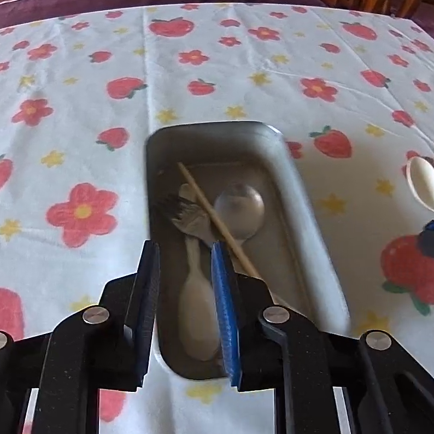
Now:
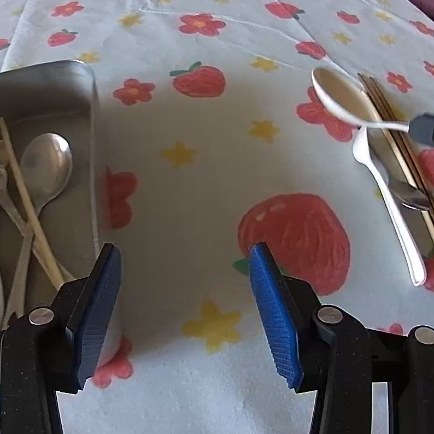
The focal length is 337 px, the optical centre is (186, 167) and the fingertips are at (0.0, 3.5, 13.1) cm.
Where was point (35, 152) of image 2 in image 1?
[231, 198]
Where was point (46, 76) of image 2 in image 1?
[230, 132]
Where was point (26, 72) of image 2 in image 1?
[214, 126]
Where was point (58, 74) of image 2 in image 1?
[242, 132]
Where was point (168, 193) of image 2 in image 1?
[333, 234]
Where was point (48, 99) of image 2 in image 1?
[224, 150]
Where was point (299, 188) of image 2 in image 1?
[412, 231]
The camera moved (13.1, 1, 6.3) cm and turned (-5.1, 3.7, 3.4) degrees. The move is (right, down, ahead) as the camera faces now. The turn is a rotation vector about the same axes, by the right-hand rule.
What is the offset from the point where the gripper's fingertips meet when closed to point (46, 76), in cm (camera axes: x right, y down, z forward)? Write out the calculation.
Match in image 1: (230, 132)
Lens distortion: too large to triangulate
Depth ≈ 24.3 cm
Right of the camera ≈ -11.0 cm
Down from the camera ≈ -7.2 cm
From the fingertips = (right, down, depth) - fingertips = (-11.0, -7.2, 24.3) - (0.0, 3.5, 13.1) = (-11.0, -10.7, 11.2) cm
Would closing now pinch that exact spot? no
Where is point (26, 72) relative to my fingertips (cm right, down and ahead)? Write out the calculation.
Match in image 1: (214, 126)
Lens distortion: too large to triangulate
Depth ≈ 23.7 cm
Right of the camera ≈ -12.6 cm
Down from the camera ≈ -7.5 cm
From the fingertips = (right, down, depth) - fingertips = (-12.6, -7.5, 23.7) - (0.0, 3.5, 13.1) = (-12.6, -11.0, 10.6) cm
Would closing now pinch that exact spot? no
